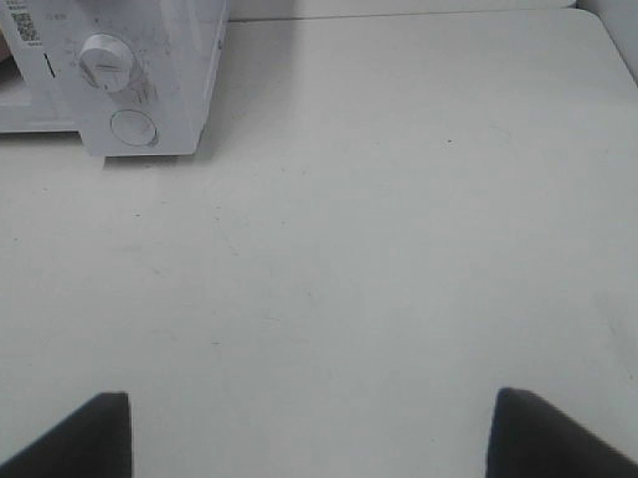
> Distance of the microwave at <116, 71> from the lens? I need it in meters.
About 0.445 m
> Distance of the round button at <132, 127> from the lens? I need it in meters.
About 0.503 m
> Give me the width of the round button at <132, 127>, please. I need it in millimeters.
About 36 mm
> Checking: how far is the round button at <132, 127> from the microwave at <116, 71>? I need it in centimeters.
About 6.4 cm
